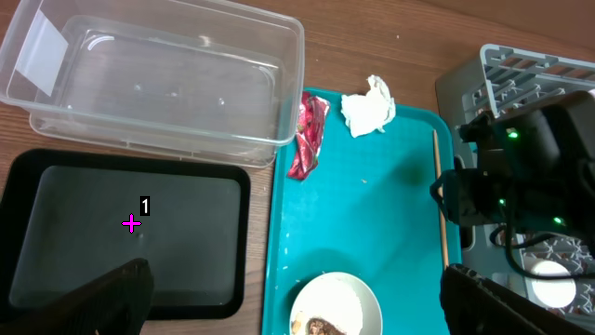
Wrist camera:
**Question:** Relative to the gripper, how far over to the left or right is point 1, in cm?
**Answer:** 21 cm left.

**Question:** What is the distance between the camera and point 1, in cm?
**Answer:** 38 cm.

